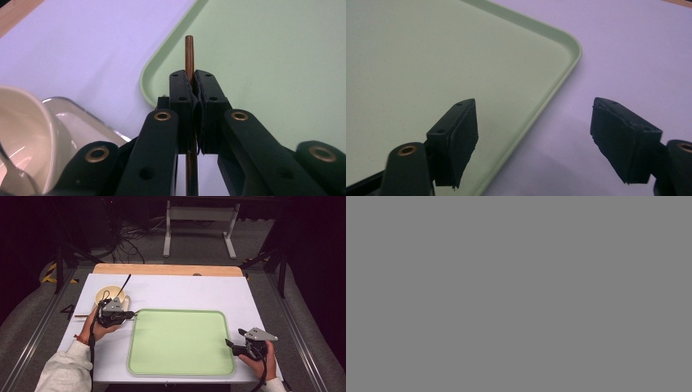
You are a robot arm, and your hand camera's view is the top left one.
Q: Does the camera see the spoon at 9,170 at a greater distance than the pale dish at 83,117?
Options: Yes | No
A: No
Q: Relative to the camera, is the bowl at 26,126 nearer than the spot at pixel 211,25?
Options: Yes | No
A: Yes
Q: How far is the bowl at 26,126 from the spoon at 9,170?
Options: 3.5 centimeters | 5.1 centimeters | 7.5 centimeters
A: 3.5 centimeters
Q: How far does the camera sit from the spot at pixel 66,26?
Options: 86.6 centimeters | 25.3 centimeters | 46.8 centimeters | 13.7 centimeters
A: 25.3 centimeters
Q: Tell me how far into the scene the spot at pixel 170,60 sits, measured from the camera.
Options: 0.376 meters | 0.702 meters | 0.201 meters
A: 0.201 meters
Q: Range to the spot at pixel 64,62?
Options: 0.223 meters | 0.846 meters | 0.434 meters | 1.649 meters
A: 0.223 meters
